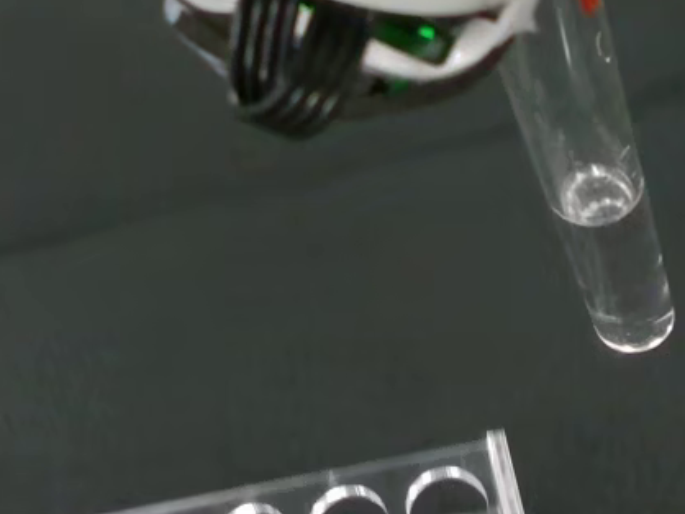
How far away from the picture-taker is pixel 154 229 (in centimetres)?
41.8

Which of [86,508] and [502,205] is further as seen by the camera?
[502,205]

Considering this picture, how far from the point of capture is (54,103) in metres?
0.49

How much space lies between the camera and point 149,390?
0.36 m

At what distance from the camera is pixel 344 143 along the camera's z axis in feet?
1.41

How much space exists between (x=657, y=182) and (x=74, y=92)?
0.28 metres

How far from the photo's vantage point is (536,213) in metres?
0.38

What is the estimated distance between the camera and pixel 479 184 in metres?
0.40

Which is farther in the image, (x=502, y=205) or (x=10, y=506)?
(x=502, y=205)

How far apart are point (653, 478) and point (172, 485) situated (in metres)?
0.15

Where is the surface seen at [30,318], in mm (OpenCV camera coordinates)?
(-125, 25, 400)

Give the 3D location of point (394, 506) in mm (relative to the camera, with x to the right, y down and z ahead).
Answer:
(16, 77, 306)

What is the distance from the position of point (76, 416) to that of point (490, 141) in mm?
196

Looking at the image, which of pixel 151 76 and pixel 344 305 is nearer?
pixel 344 305

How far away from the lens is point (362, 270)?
14.99 inches

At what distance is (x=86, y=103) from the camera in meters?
0.48

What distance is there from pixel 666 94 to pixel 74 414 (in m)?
0.26
